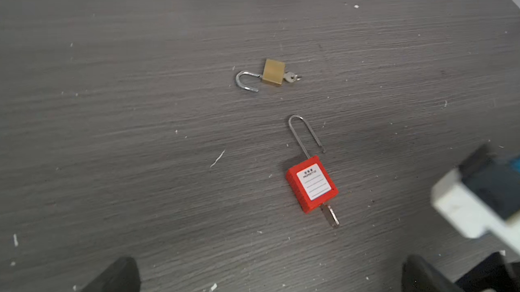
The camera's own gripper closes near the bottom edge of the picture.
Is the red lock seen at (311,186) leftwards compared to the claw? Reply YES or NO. NO
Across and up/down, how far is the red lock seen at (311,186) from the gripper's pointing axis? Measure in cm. right 4.9 cm and down 10.3 cm
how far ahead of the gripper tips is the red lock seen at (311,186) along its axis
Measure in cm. 16.7 cm
